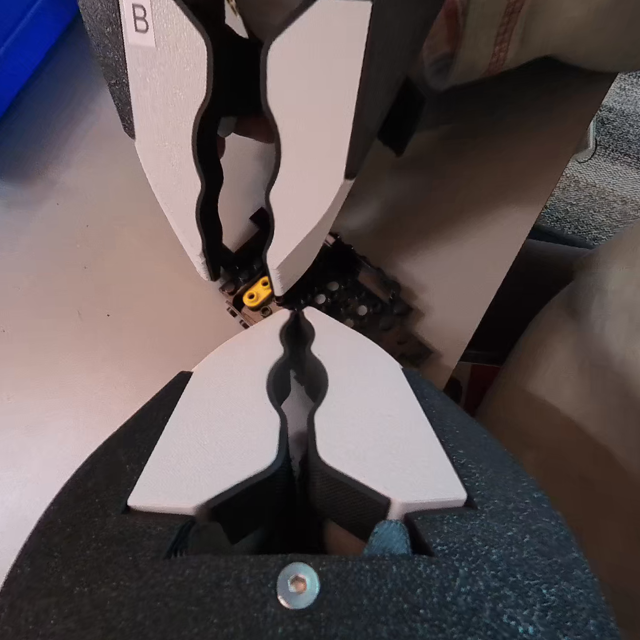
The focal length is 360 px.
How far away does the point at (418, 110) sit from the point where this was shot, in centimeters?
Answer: 13.9 cm from the camera.
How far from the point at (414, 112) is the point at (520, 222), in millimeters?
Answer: 64 mm or so.
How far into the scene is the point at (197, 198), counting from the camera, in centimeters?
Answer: Estimated at 12.3 cm.
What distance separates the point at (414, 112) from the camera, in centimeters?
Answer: It's 13.9 cm away.
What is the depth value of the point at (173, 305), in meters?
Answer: Somewhere near 0.156 m.
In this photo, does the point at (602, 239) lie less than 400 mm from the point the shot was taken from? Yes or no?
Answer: No.
